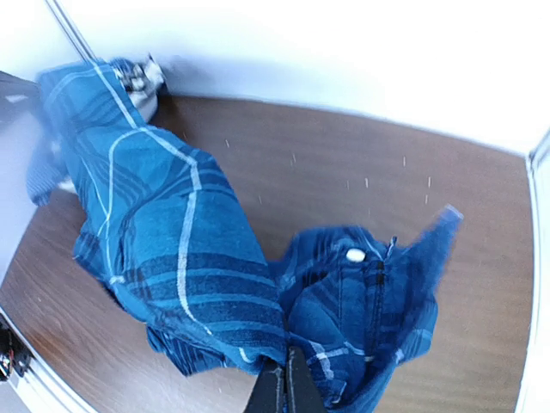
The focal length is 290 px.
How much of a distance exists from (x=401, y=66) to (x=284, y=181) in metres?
0.302

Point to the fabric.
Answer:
(249, 320)

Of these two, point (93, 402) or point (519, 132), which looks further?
point (519, 132)

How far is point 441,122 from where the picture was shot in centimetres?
51.8

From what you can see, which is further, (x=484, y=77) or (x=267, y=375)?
(x=484, y=77)

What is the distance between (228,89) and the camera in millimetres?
653

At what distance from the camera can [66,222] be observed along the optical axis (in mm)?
553

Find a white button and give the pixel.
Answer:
(354, 255)

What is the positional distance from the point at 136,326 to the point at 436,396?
0.473 meters

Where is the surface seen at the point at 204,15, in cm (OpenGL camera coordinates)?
(-15.0, 38.1, -48.8)

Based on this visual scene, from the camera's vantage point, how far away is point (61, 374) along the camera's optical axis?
0.380 m

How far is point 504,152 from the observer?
1.513 feet

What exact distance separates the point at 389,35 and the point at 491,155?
302mm

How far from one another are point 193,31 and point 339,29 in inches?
12.27

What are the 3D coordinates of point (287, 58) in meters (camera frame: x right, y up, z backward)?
(0.016, 0.290, -0.531)

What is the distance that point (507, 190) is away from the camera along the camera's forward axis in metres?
0.424

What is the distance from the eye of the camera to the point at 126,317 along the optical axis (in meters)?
0.427

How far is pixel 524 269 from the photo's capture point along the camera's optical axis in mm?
353

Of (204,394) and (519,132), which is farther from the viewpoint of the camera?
(519,132)
